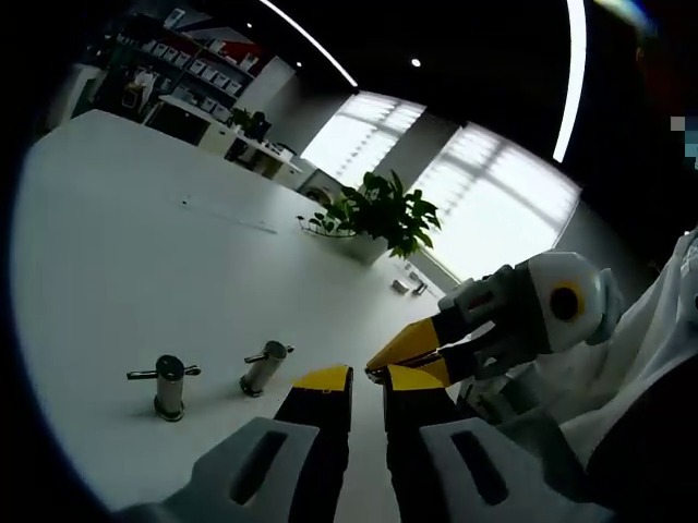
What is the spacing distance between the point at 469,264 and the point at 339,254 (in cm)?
193.4

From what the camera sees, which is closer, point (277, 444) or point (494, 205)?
point (277, 444)

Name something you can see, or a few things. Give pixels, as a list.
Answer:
- cotter pin [139, 374]

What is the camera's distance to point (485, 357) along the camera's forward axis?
0.137m

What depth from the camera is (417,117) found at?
2.849m

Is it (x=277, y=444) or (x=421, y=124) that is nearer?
(x=277, y=444)

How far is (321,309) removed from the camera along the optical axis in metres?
0.400

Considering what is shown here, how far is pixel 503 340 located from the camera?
0.471 feet

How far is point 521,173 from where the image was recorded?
206.2 cm

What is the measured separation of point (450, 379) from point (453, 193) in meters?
2.692

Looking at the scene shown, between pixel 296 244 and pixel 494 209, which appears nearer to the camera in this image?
pixel 296 244

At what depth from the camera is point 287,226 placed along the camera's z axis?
65.7 centimetres

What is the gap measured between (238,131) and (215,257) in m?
3.278

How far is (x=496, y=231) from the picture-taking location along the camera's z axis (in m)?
2.177

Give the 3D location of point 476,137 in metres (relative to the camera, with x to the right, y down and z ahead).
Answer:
(1.436, -1.650, 2.364)

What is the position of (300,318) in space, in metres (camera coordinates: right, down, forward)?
(-0.097, 0.080, 0.338)

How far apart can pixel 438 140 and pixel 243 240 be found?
294.1cm

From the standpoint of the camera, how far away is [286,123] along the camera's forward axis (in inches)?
175.93
